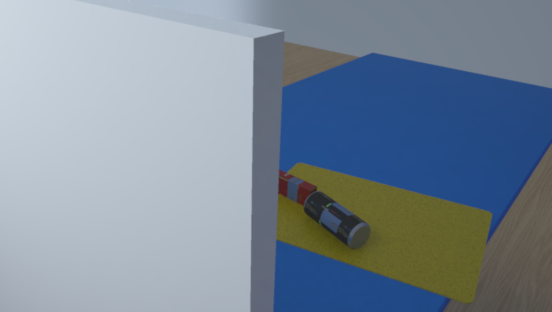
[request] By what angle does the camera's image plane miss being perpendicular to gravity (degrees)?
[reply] 64°.
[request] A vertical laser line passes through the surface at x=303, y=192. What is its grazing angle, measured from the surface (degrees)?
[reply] 1°.
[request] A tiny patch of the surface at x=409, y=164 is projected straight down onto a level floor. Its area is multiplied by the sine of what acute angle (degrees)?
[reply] 90°.
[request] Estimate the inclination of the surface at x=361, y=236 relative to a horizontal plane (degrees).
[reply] 90°.
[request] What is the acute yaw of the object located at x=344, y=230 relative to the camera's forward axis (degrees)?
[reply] 35°.
